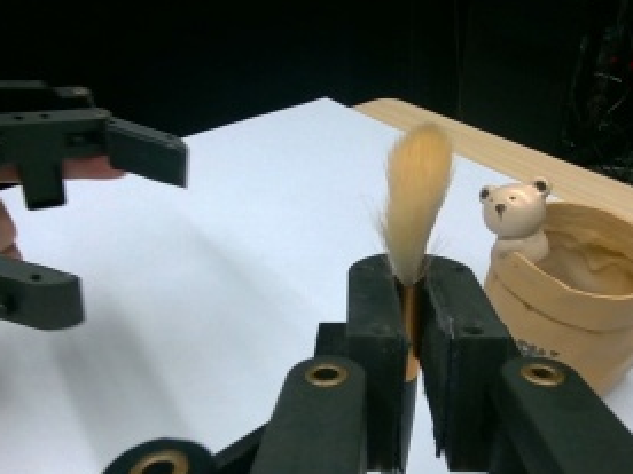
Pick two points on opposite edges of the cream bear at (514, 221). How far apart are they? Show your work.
True size ≈ 2.9 cm
Edge pixels: (514, 184), (514, 250)
Apparent size = 250 - 184 = 66 px
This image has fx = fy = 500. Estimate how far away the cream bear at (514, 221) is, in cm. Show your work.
Distance = focal length * true size / apparent size = 500 * 2.9 / 66 = 22.0 cm
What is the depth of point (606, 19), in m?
1.603
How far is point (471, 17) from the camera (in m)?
1.405
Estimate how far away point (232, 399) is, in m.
0.259
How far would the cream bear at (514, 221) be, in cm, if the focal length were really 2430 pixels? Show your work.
Distance = focal length * true size / apparent size = 2430 * 2.9 / 66 = 106.8 cm
